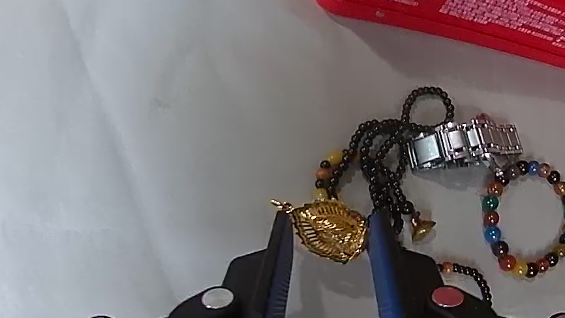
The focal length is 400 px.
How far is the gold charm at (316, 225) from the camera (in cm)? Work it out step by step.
Actual span ~ 1.8 cm
Endpoints: (304, 245), (332, 200)
Apparent span = sqrt((332 - 304)**2 + (245 - 200)**2) = 53 px
Distance = focal length * actual span / apparent span = 400 * 1.8 / 53 = 13.6 cm
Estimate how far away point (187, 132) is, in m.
0.152
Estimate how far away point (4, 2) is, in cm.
14.5
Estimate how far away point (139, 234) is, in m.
0.131
